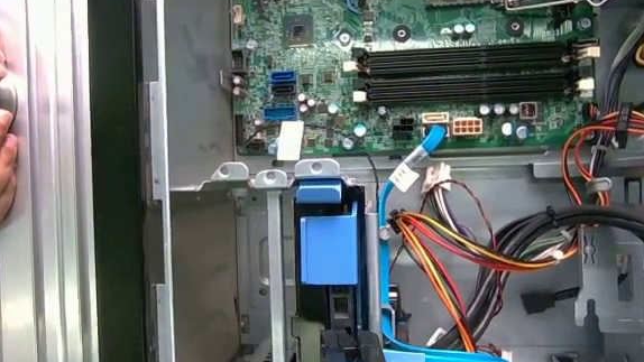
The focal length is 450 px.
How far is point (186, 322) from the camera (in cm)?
22.6
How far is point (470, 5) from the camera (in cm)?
29.8
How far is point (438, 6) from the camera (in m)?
0.30
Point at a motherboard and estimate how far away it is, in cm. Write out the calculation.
Position in the image: (380, 33)
Edges: (232, 29), (594, 29)
Apparent span = 594 - 232 = 362 px
Actual span: about 24.4 cm
Distance = focal length * actual span / apparent span = 450 * 24.4 / 362 = 30.3 cm
